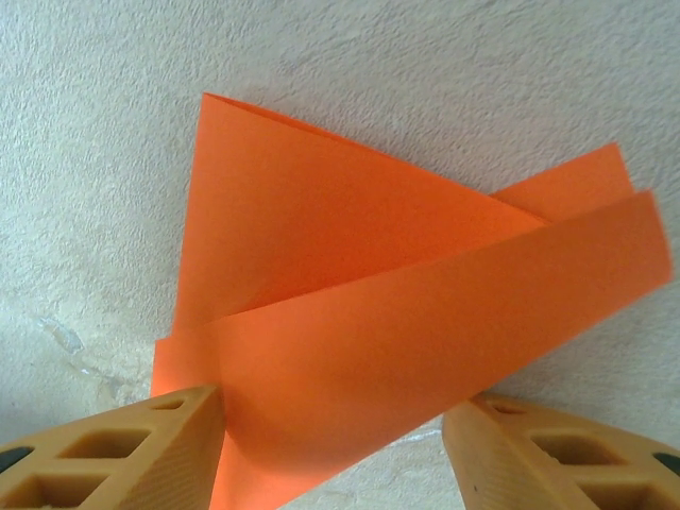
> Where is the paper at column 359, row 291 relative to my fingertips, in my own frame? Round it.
The move that takes the tool tip to the paper at column 359, row 291, in its own frame, is 0 cm right, 3 cm up and 1 cm back.
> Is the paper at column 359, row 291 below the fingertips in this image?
No.
